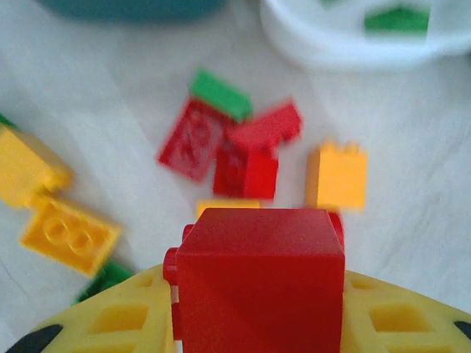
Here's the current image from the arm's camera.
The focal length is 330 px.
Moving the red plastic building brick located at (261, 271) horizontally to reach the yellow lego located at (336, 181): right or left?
Right.
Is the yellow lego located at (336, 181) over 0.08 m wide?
No.
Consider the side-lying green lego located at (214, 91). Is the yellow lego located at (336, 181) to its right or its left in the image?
Right.
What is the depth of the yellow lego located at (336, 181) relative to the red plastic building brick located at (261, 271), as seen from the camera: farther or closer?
Farther.
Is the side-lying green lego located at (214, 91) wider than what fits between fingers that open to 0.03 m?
No.
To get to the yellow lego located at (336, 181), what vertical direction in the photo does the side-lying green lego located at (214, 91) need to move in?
Down.
